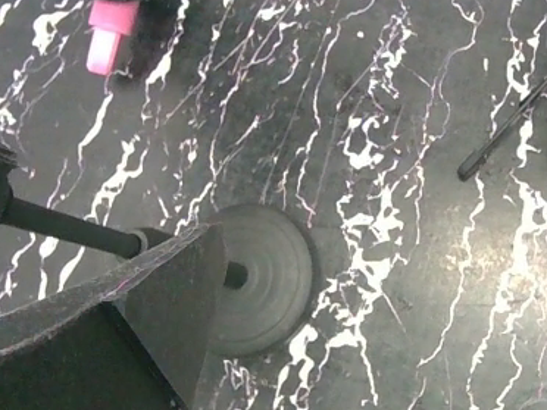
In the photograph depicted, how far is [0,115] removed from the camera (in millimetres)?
594

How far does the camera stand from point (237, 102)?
519 millimetres

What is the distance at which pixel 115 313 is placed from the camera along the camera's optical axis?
10.3 cm

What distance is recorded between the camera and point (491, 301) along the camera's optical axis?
41.6 cm

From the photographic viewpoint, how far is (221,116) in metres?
0.52

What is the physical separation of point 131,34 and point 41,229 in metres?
0.33

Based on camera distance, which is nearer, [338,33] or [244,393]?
[244,393]

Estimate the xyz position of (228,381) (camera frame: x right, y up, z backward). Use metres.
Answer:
(-0.028, -0.122, -0.471)

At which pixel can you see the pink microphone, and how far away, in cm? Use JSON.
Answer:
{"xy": [109, 38], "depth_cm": 54.5}

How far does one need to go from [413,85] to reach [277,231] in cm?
14.8

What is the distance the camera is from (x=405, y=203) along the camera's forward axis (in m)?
0.45

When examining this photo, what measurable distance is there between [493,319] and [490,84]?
171mm

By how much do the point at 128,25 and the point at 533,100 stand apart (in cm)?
33.1

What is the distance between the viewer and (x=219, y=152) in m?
0.51

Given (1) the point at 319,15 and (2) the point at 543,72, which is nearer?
(2) the point at 543,72

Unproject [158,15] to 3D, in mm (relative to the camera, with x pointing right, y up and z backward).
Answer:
(-96, 163, -565)

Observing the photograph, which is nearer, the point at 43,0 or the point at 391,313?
the point at 391,313

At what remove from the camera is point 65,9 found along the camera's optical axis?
23.63 inches
